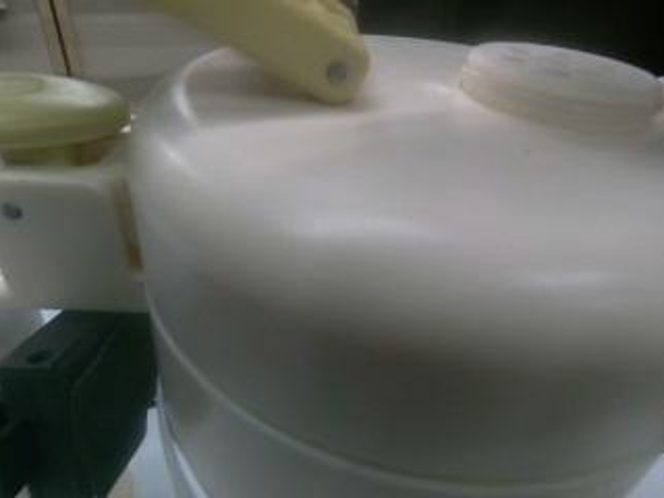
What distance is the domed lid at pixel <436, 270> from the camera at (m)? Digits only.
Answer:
0.044
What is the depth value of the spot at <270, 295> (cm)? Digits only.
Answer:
4.7
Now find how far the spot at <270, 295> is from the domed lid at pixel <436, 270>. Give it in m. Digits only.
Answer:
0.017
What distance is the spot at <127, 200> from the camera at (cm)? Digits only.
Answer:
6.4
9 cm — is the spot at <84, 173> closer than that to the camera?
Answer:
Yep.
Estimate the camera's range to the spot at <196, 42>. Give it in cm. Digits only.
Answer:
129.0
